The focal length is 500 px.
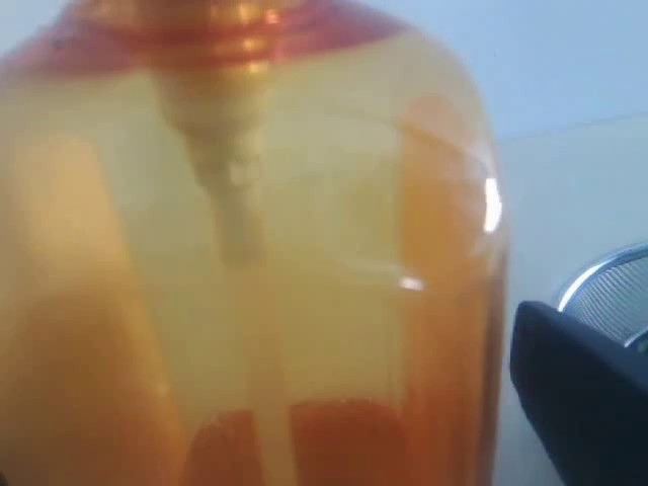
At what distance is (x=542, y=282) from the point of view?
34.9cm

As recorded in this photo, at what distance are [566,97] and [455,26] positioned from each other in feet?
0.548

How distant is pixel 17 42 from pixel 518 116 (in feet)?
1.622

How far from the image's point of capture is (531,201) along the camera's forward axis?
45.2cm

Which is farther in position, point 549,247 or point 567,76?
point 567,76

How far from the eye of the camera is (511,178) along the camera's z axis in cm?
49.8

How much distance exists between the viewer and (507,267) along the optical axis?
36.8cm

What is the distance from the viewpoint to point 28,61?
0.424m

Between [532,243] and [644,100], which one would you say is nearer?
[532,243]

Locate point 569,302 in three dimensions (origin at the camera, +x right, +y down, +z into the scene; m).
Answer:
(0.113, 0.037, 0.229)

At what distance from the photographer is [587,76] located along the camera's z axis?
55.4cm

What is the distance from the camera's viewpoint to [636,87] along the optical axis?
57.5cm

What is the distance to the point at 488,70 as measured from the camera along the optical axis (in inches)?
20.64

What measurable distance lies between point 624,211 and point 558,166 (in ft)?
0.322

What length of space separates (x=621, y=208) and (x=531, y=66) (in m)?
0.186

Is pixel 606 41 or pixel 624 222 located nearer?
pixel 624 222

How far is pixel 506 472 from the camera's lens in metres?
0.231

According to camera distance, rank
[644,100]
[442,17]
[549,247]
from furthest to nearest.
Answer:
[644,100]
[442,17]
[549,247]

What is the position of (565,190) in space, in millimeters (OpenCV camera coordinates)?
(227, -28, 467)

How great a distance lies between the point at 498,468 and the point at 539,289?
145 mm

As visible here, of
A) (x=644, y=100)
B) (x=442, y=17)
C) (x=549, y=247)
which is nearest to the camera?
(x=549, y=247)

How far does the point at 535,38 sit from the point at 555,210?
196 millimetres

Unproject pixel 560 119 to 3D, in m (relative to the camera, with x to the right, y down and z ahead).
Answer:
(0.274, -0.115, 0.576)
